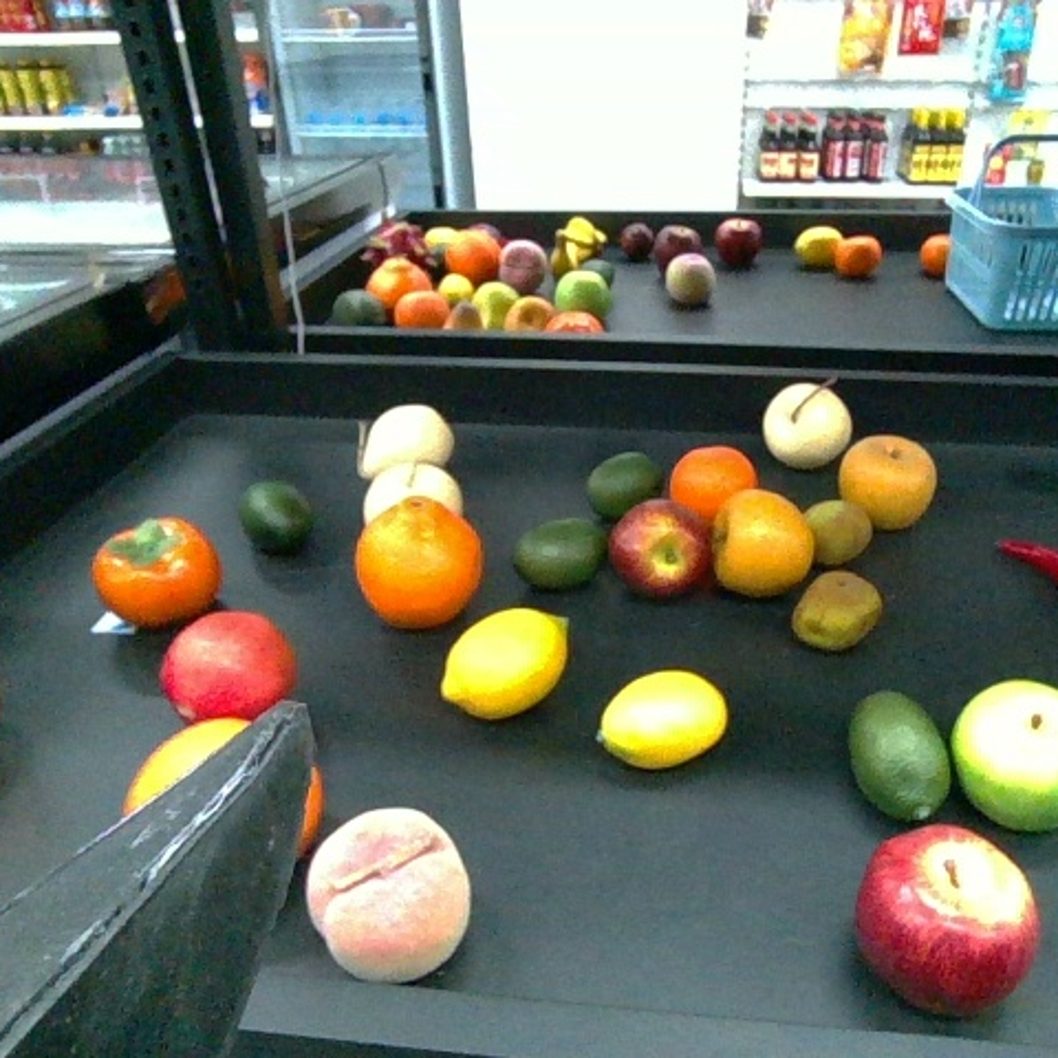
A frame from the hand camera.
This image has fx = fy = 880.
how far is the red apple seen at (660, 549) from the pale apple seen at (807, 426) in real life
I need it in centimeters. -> 30.2 cm
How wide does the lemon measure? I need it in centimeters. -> It measures about 8.9 cm.
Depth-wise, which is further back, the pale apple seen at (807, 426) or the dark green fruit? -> The pale apple sits farther back.
